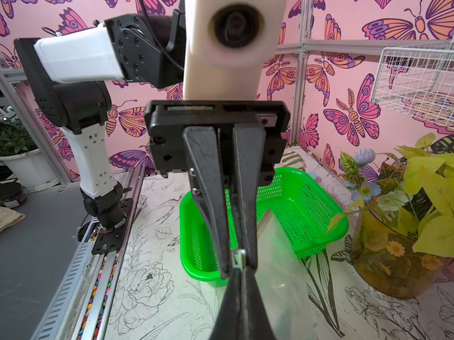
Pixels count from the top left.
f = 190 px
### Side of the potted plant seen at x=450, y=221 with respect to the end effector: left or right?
Right.

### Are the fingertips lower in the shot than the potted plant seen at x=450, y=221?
Yes.

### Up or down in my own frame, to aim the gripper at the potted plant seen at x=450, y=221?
Down.

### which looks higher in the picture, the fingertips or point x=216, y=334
The fingertips.

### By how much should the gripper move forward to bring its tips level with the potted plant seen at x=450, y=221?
Around 12.2cm.

